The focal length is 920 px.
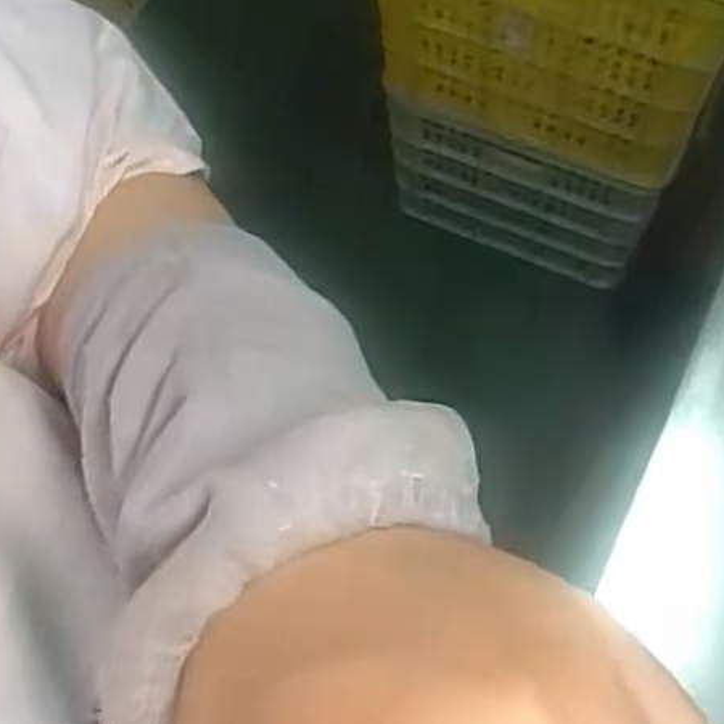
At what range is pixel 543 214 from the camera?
1419 millimetres

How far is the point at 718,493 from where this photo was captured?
64.2cm

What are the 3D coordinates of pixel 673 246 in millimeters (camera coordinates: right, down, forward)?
(499, -185, 1393)

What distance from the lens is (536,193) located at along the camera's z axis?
4.501ft

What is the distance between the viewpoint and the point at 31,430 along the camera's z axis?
0.306 meters

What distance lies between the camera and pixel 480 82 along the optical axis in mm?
1175

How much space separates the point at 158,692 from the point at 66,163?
0.564ft

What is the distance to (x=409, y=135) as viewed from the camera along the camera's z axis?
1.386 meters

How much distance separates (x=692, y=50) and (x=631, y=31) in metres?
0.069

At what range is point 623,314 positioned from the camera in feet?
5.020

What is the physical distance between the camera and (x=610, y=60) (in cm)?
100.1

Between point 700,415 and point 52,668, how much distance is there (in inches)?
18.86

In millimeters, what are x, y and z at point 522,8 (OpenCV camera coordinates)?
(185, -405, 992)

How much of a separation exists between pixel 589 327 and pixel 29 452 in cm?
136.8

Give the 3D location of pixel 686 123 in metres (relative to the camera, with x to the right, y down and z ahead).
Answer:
(0.391, -0.288, 1.033)

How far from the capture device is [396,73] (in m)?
1.248
